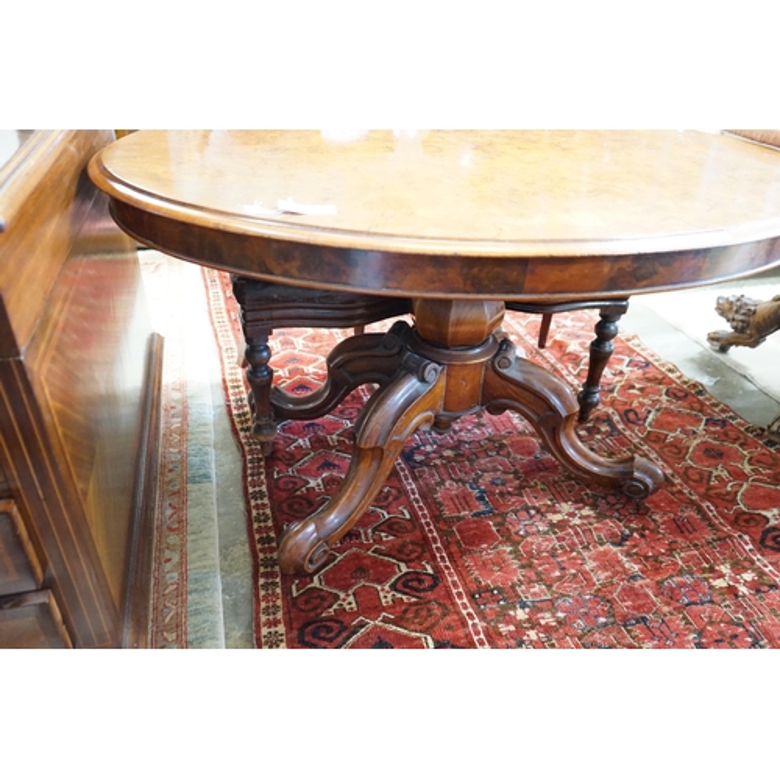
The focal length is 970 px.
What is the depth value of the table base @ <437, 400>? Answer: 2.067 meters.
